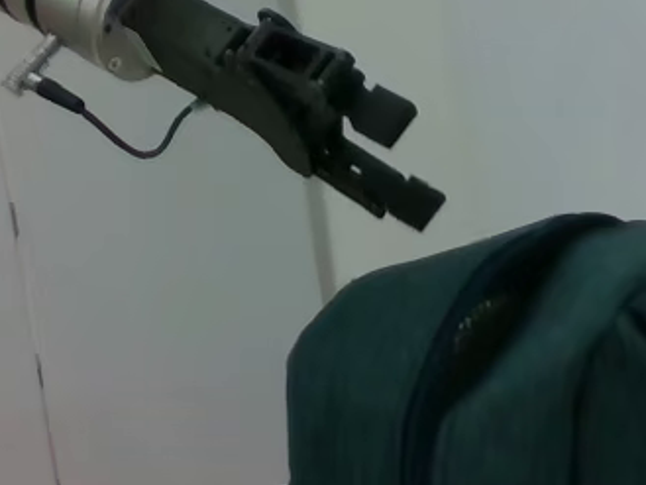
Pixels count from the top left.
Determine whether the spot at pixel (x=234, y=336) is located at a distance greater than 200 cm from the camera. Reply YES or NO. NO
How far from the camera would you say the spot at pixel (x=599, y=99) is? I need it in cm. 85 cm
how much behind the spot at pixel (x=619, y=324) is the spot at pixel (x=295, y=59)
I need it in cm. 19 cm
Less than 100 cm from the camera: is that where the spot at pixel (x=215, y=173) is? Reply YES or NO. NO
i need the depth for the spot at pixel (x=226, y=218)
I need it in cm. 146 cm
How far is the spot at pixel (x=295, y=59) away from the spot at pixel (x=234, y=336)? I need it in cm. 98 cm
